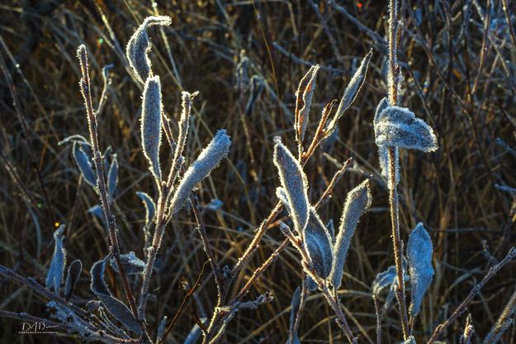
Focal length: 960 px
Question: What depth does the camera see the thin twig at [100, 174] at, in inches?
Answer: The thin twig at [100, 174] sits about 15.3 inches away.

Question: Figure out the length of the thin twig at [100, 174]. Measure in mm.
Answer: Around 110 millimetres long.

